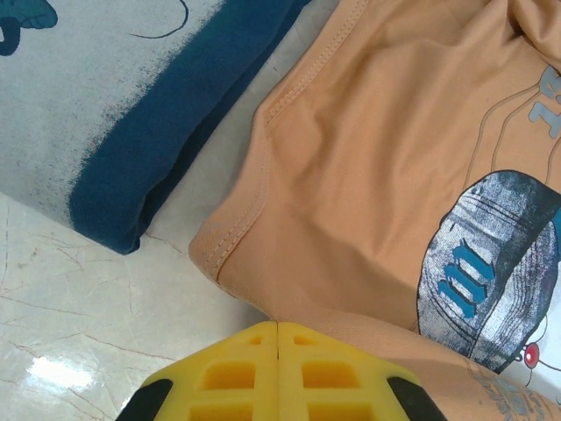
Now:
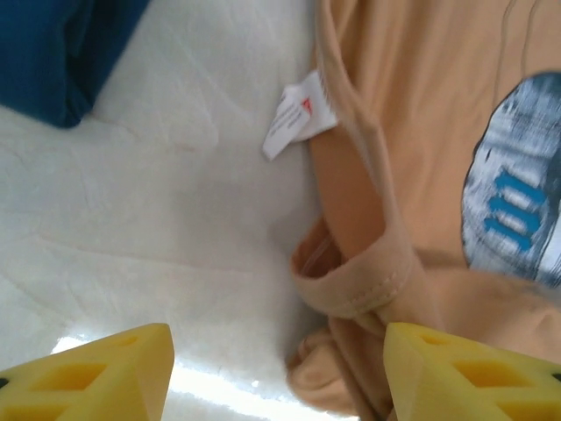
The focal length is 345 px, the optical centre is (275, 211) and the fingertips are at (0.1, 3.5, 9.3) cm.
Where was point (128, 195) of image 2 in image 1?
[167, 303]
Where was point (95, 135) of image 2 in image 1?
[147, 250]
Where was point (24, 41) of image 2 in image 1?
[117, 204]
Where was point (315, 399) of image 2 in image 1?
out of view
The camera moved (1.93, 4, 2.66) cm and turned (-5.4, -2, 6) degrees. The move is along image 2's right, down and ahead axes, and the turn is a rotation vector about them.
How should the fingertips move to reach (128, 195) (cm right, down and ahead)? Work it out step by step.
Match in image 1: (167, 303)
Lens distortion: small
Without the rotation = (167, 303) rotated by (5.4, 2, -6) degrees = (190, 278)
Shift in y = 278 - 195 = 83 px
Pixels from centre = 278 - 211 = 67 px
Depth = (focal length * move down - pixels from centre * move ahead) / shift = (345 * 4 - 67 * 2.66) / 83 = (1380 - 178.22) / 83 = 1201.78 / 83 = 14.5 cm
Right of the camera = (x - centre x) * depth / focal length = (128 - 275) * 14.5 / 345 = -6.2 cm
Down from the camera = (y - centre y) * depth / focal length = (195 - 211) * 14.5 / 345 = -0.7 cm
Offset = (right, down, depth) - fingertips = (-6.2, -0.7, 14.5) - (0.1, 3.5, 9.3) = (-6.3, -4.2, 5.2) cm
Between the fingers? no
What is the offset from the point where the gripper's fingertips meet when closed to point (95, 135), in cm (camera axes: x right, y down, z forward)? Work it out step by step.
Match in image 1: (147, 250)
Lens distortion: small
Without the rotation = (147, 250) rotated by (5.4, 2, -6) degrees = (164, 229)
Shift in y = 229 - 135 = 94 px
Pixels from centre = 229 - 211 = 18 px
Depth = (focal length * move down - pixels from centre * move ahead) / shift = (345 * 4 - 18 * 2.66) / 94 = (1380 - 47.88) / 94 = 1332.12 / 94 = 14.2 cm
Right of the camera = (x - centre x) * depth / focal length = (95 - 275) * 14.2 / 345 = -7.4 cm
Down from the camera = (y - centre y) * depth / focal length = (135 - 211) * 14.2 / 345 = -3.1 cm
Offset = (right, down, depth) - fingertips = (-7.4, -3.1, 14.2) - (0.1, 3.5, 9.3) = (-7.5, -6.6, 4.9) cm
Between the fingers? no
